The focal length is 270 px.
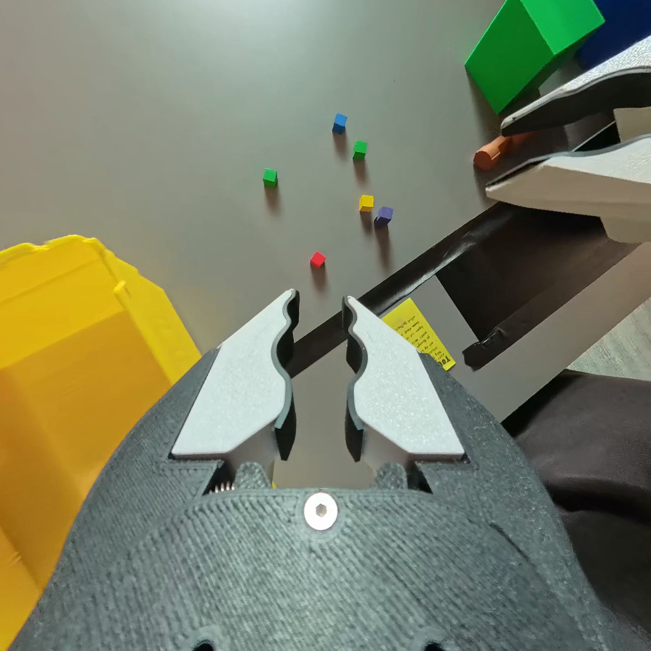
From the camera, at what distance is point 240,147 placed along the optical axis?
241 millimetres

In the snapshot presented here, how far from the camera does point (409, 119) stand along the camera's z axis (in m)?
0.265

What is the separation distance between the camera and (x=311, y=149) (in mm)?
250

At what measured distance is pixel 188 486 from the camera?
5.7 centimetres

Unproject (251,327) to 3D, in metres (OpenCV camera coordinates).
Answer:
(-0.029, 0.001, 0.106)

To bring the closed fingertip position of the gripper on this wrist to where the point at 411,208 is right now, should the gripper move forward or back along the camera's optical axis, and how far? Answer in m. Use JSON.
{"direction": "forward", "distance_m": 0.110}

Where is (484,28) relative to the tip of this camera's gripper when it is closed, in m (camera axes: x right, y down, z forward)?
(0.161, -0.288, 0.125)

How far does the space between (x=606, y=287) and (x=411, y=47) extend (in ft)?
1.033

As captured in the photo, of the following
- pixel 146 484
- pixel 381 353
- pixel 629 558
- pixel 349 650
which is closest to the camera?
pixel 349 650

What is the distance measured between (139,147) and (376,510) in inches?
12.01

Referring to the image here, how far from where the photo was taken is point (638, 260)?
0.296 m

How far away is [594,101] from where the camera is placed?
0.360ft

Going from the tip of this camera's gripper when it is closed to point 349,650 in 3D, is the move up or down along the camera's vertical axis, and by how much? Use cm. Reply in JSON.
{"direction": "down", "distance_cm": 5.8}

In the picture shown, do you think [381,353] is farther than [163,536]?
Yes

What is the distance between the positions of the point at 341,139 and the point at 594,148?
27.6 centimetres

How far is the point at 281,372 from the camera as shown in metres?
0.086

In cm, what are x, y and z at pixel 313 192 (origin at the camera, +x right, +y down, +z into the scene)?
(-1.1, -12.2, 25.0)

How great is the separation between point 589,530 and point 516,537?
266 mm

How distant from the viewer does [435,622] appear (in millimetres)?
39

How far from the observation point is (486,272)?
271 millimetres

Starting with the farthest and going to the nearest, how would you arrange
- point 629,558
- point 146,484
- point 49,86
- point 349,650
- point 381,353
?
point 49,86 > point 629,558 > point 381,353 > point 146,484 > point 349,650

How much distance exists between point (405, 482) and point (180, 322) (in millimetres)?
218

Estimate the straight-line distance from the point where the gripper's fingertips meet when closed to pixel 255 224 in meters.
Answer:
0.132

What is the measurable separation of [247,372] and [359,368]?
0.132ft

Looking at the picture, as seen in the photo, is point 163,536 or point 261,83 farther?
point 261,83

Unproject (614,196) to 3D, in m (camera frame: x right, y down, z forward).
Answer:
(0.104, -0.046, 0.098)

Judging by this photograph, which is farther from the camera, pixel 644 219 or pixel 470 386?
pixel 470 386
